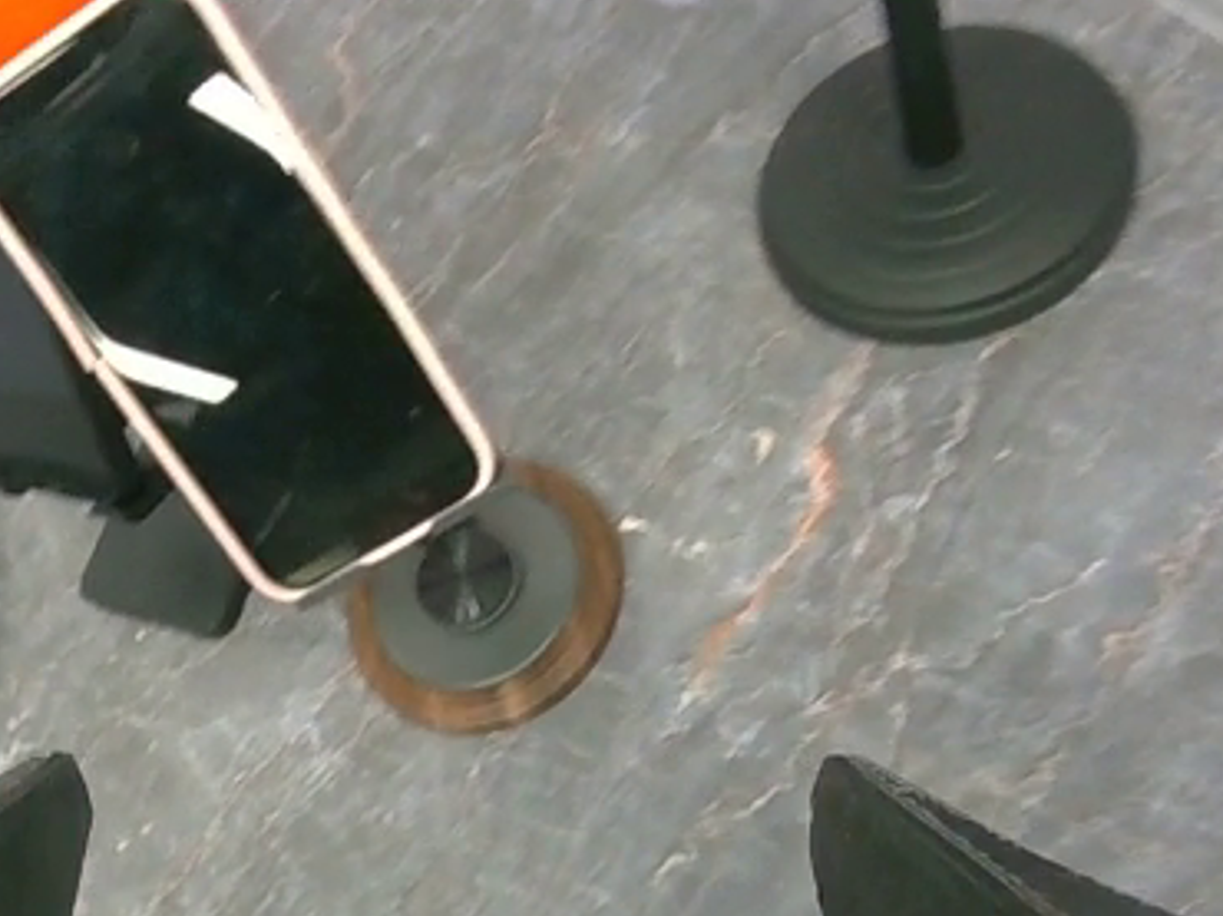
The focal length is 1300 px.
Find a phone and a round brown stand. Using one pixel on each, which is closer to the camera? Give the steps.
Phone: pixel (130, 157), depth ~ 30.7 cm
Round brown stand: pixel (477, 629), depth ~ 40.2 cm
Compare the depths: 30.7 < 40.2
Closer: phone
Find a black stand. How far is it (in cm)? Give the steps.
Location: (946, 183)
Opposite edges: (844, 66), (1134, 130)
Size in pixels = sqrt((1134 - 844)**2 + (130 - 66)**2) = 297 px
Real size ~ 9.2 cm
Depth = focal length * real size / size in pixels = 1300 * 9.2 / 297 = 40.3 cm
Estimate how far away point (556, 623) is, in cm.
39.5
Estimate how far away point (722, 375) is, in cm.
41.6
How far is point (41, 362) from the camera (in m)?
0.373
